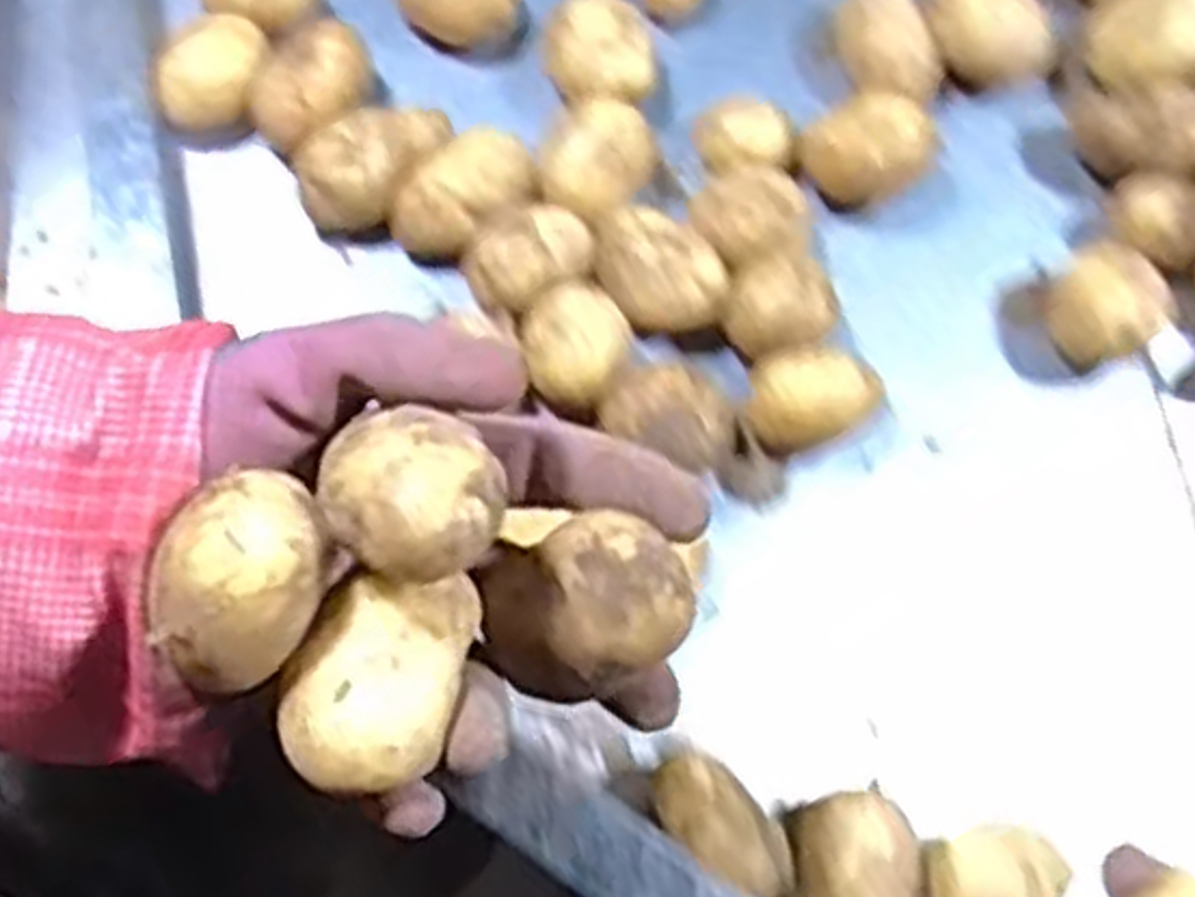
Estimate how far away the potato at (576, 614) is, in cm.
33.6
